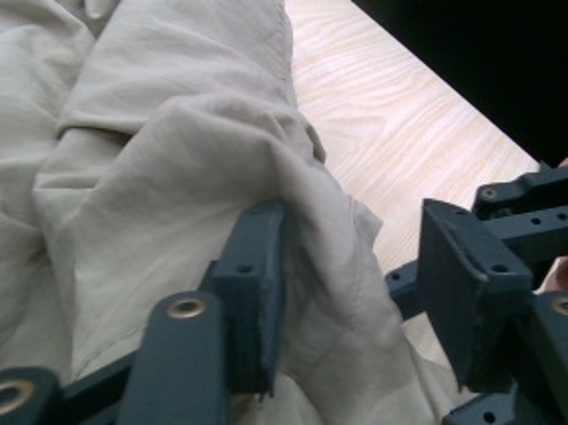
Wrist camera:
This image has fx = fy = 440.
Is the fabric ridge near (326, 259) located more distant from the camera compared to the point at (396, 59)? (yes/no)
no

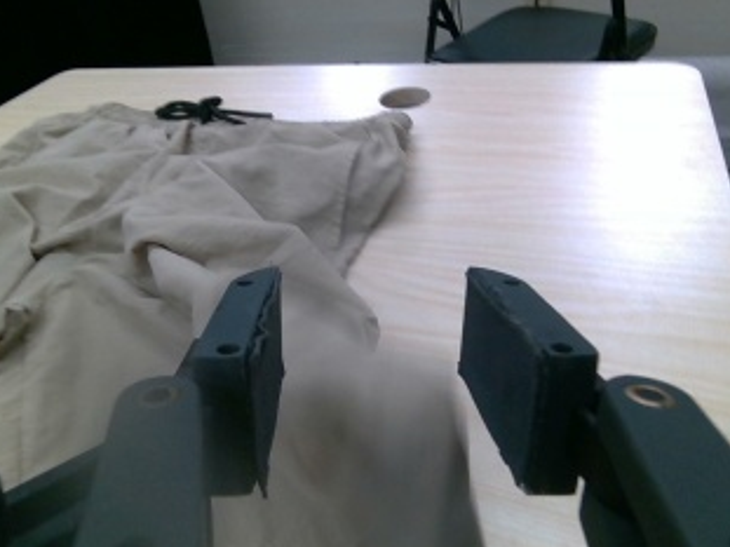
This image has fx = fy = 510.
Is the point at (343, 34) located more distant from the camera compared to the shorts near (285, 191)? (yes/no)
yes

